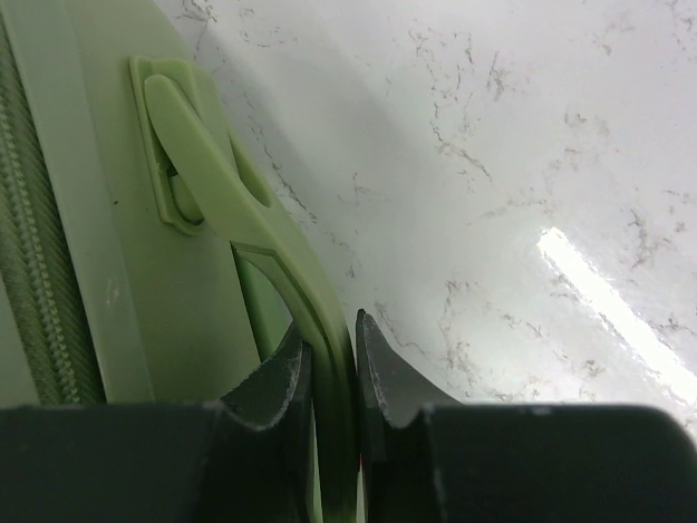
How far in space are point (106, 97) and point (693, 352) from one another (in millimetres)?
197

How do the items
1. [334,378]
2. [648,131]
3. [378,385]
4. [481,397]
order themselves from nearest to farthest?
1. [378,385]
2. [334,378]
3. [648,131]
4. [481,397]

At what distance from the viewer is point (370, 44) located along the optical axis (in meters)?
0.170

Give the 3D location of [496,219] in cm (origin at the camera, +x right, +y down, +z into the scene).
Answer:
(5.6, -1.6, 16.5)

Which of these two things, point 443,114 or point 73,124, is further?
point 443,114

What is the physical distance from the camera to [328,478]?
112 mm

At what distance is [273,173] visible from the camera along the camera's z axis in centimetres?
19.0

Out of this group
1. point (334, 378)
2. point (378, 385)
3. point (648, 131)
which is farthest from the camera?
point (648, 131)

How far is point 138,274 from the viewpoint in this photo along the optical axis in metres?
0.102

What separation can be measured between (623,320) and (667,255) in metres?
0.026

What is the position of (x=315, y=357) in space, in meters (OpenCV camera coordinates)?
(-0.008, 0.024, 0.109)

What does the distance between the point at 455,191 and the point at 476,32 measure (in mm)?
57

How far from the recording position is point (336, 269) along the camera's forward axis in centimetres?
18.8

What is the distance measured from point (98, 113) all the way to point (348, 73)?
10.3 cm

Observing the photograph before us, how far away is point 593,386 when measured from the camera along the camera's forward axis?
6.38 inches

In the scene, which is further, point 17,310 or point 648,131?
point 648,131

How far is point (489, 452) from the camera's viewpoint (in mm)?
33

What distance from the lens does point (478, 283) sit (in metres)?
0.170

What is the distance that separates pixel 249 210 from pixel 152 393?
0.049 meters

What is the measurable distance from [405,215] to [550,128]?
0.061 meters

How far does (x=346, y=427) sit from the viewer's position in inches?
4.42

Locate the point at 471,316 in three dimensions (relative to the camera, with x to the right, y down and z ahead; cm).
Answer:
(4.8, 2.2, 17.3)

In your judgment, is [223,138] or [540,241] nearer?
[223,138]
